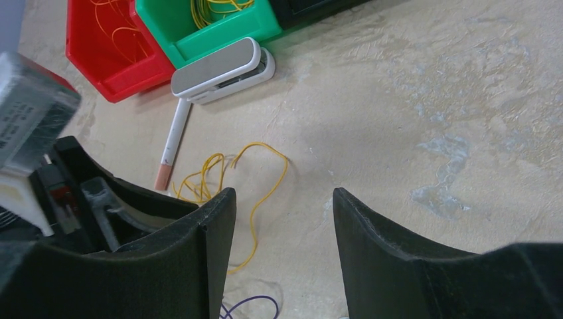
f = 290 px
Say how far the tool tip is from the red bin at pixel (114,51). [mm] The red bin at pixel (114,51) is located 334 millimeters from the end effector's fingertips.
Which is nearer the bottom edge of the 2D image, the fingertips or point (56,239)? Point (56,239) is nearer the bottom of the 2D image than the fingertips.
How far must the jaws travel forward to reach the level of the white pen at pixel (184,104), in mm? Moving straight along its axis, the tool tip reaches the level of the white pen at pixel (184,104) after 170 millimeters.
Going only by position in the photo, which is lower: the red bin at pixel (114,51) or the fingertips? The fingertips are lower in the photo.
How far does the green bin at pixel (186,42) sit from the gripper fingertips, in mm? Distance from the claw tips to the green bin at pixel (186,42) is estimated at 206 millimeters.
